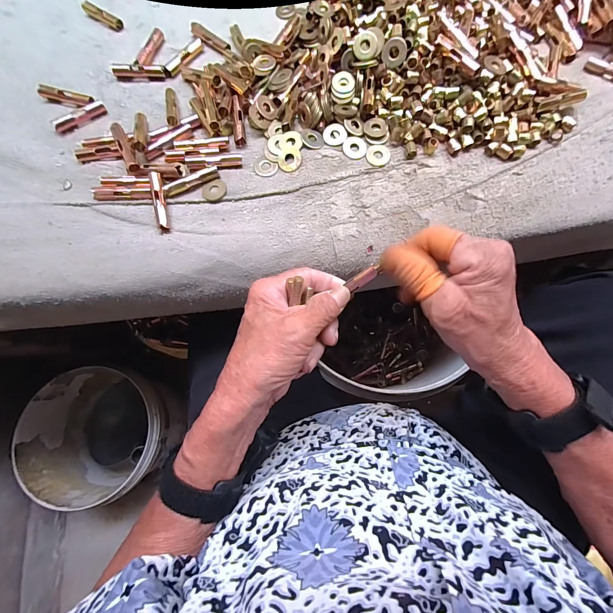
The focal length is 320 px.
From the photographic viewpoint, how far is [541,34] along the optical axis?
1.000 ft

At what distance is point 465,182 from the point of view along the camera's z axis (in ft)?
0.898

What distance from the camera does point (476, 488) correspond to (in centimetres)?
24.7

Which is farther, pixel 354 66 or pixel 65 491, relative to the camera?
pixel 65 491

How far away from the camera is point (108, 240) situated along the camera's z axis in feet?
0.865

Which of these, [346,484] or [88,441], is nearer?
[346,484]

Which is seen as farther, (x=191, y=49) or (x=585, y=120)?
(x=191, y=49)

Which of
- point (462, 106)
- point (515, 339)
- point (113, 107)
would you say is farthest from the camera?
point (113, 107)

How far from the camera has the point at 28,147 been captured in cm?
29.1

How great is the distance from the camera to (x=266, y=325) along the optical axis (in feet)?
0.704

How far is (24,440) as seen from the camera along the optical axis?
0.575 meters

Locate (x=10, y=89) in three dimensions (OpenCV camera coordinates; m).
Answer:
(-0.290, -0.213, 0.315)

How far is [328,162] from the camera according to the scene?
0.919 feet

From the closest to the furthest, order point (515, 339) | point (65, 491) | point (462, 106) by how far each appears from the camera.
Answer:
point (515, 339) < point (462, 106) < point (65, 491)

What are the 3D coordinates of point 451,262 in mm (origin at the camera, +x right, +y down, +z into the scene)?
(94, -28, 202)

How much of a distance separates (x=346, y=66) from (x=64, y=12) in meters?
0.311

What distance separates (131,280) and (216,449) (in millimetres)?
150

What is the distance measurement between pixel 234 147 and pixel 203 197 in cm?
5.8

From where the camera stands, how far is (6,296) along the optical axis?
0.856 feet

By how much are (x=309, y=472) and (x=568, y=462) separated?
18.3cm

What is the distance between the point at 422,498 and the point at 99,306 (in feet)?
0.983

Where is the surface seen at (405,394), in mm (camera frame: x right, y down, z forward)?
(126, 112, 403)

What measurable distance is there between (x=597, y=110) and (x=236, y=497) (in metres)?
0.454
